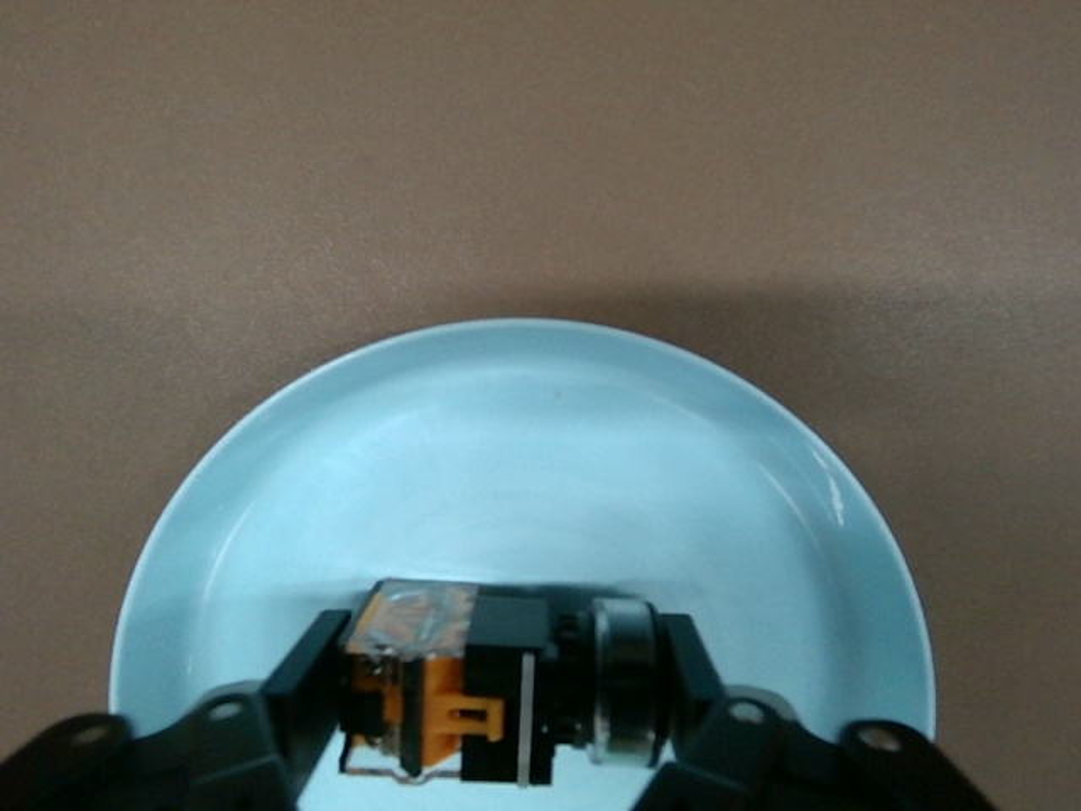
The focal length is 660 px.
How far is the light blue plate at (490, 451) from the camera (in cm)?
14.4
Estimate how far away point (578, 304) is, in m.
0.15
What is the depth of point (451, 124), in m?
0.15
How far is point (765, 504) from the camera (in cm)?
15.0
